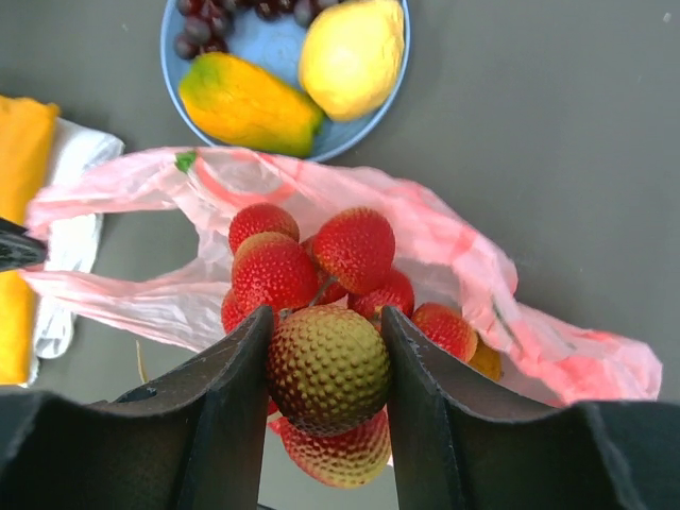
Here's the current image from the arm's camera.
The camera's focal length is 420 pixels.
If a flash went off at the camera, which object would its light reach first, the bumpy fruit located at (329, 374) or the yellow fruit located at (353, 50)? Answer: the bumpy fruit
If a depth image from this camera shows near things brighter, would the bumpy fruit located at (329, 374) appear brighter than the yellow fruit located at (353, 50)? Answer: yes
